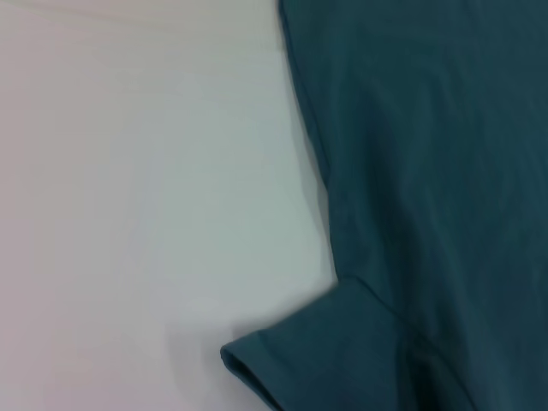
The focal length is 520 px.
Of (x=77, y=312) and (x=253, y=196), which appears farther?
(x=253, y=196)

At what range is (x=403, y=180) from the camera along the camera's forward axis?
275mm

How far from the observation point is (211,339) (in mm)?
213

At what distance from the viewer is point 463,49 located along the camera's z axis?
1.162 feet

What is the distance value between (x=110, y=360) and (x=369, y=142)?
0.173 metres

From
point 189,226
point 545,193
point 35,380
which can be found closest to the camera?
point 35,380

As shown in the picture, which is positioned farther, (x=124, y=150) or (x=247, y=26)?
(x=247, y=26)

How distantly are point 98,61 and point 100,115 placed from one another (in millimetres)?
35

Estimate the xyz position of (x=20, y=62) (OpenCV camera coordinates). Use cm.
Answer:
(-11.9, -7.0, 25.2)

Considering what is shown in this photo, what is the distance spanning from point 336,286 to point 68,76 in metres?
0.164

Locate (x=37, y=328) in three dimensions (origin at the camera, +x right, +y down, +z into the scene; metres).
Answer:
(-0.086, 0.045, 0.196)

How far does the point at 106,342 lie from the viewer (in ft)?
0.658

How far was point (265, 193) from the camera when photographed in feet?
0.842

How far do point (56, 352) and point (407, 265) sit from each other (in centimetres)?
15.8

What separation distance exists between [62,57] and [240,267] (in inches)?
5.41

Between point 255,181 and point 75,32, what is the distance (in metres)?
0.121

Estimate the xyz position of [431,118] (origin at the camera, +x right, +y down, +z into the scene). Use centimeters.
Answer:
(9.6, -5.3, 30.8)

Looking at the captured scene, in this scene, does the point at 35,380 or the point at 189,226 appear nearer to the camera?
the point at 35,380

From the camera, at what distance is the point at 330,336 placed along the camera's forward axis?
0.225 metres

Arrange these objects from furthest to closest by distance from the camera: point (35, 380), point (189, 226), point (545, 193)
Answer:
point (545, 193), point (189, 226), point (35, 380)

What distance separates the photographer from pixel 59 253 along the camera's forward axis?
0.698 ft

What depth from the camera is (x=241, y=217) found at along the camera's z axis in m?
0.247

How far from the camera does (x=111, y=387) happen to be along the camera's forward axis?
0.193 meters
